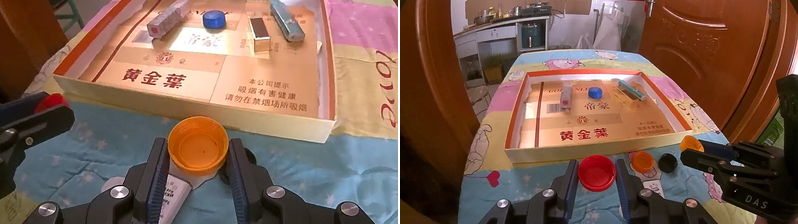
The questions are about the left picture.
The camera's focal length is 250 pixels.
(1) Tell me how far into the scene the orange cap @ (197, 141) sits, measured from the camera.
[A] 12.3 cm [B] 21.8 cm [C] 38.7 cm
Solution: [A] 12.3 cm
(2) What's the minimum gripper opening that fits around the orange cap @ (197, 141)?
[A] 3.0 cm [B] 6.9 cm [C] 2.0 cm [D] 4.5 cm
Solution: [A] 3.0 cm
